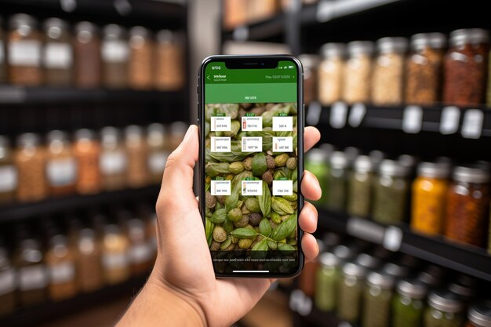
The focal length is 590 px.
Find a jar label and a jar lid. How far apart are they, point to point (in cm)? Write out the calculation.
Jar label: at (24, 52), depth: about 135.8 cm
Jar lid: at (469, 36), depth: about 97.2 cm
Gap in the image plane: about 87.7 cm
Depth gap = 135.8 - 97.2 = 38.6 cm
Straight-line distance = sqrt(gap in the image plane^2 + depth gap^2) = sqrt(87.7^2 + 38.6^2) = 95.8 cm
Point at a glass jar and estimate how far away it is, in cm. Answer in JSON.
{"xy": [468, 206], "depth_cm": 97.7}
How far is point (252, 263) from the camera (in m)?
0.816
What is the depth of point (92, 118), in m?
1.729
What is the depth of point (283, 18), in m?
1.322
